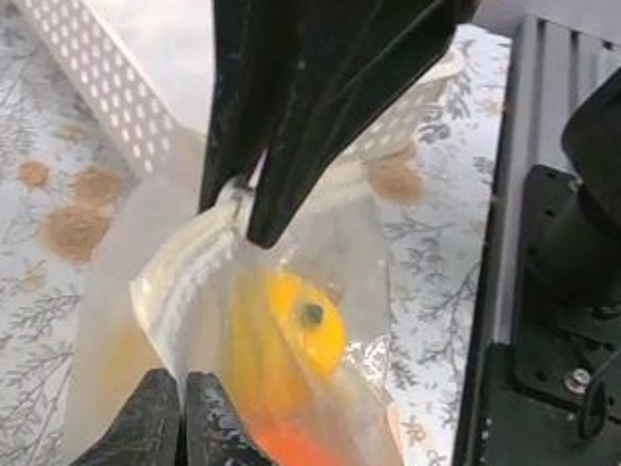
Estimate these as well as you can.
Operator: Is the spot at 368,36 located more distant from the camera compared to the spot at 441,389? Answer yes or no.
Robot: no
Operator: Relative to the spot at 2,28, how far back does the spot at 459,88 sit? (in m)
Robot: 0.095 meters farther.
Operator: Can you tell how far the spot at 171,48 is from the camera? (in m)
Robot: I'd say 0.626 meters.
